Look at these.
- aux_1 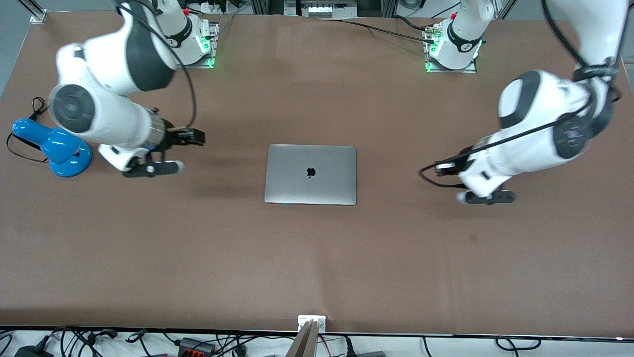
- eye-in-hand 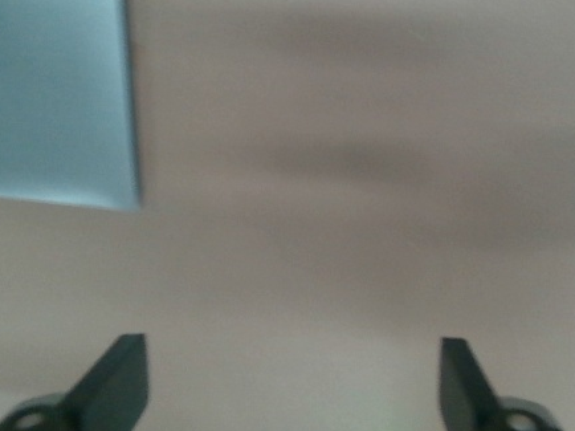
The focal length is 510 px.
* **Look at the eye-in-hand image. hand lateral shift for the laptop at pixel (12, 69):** left by 248 millimetres
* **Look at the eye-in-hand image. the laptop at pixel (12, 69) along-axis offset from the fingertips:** 267 millimetres
